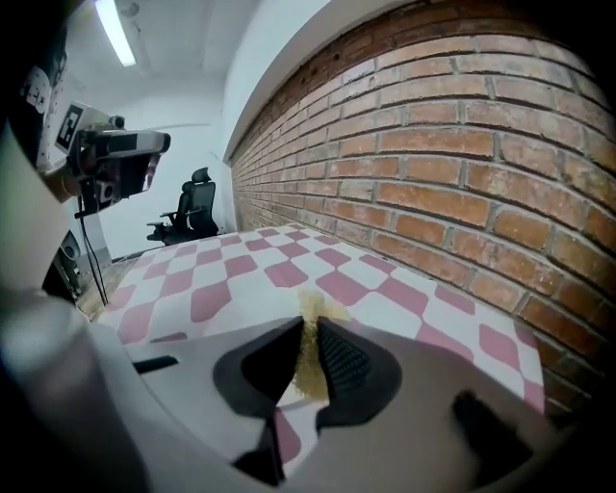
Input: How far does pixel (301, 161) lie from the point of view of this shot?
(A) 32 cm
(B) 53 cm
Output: (B) 53 cm
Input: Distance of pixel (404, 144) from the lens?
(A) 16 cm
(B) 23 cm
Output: (B) 23 cm
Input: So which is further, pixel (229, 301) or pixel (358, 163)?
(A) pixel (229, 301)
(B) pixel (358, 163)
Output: (B) pixel (358, 163)
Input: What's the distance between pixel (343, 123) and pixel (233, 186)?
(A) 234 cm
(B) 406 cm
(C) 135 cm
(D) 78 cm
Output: (A) 234 cm
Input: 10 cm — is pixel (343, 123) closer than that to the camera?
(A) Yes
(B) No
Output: (B) No
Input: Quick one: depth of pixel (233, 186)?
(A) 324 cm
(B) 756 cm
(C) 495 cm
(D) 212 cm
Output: (D) 212 cm
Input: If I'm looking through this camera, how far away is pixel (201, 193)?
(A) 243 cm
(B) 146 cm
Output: (B) 146 cm
